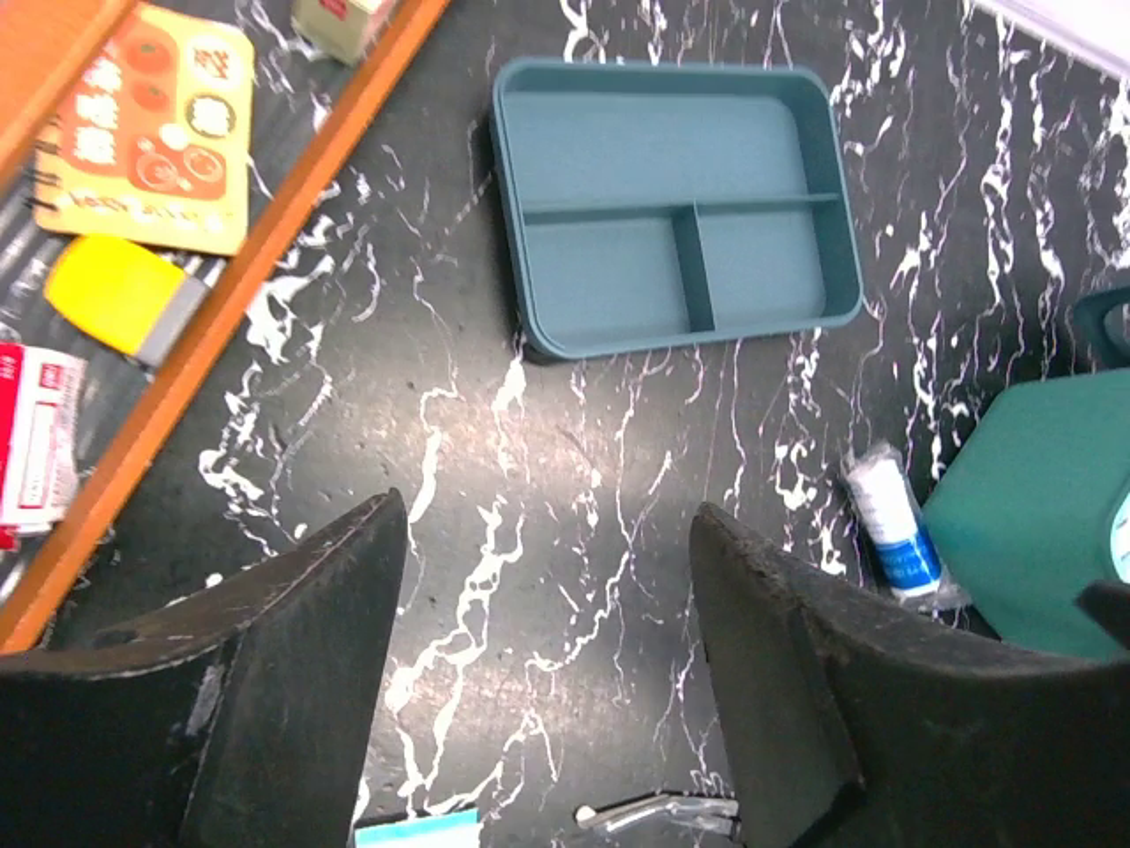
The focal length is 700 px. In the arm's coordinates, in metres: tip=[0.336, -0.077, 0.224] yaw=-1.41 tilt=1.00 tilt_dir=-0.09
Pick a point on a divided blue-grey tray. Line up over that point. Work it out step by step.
Divided blue-grey tray: pixel (677, 195)
Spot straight below the gripper: (399, 499)
Gap right in the picture ≈ 0.156 m
Gap up in the picture ≈ 0.176 m
Picture right, in the arm's axes = (cos(yaw), sin(yaw)) = (cos(-1.41), sin(-1.41)) = (0.160, -0.987)
Picture up, in the arm's axes = (-sin(yaw), cos(yaw)) = (0.987, 0.160)
Move = gap right × picture right + gap up × picture up = 0.156 × (0.160, -0.987) + 0.176 × (0.987, 0.160) = (0.199, -0.126) m
New position = tip + move = (0.336, -0.077) + (0.199, -0.126) = (0.535, -0.203) m
Length of the move = √(0.199² + (-0.126)²) = 0.236 m
Lined up to begin with (within 0.02 m)? 0.236 ≥ 0.02, so no
